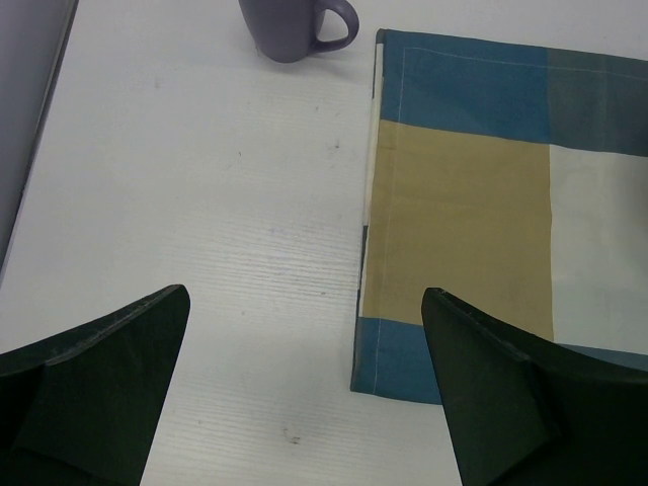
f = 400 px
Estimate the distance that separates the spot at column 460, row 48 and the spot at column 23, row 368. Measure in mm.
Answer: about 459 mm
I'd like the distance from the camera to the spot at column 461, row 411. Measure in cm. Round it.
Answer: about 11 cm
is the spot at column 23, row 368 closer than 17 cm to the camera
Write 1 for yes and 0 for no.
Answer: 1
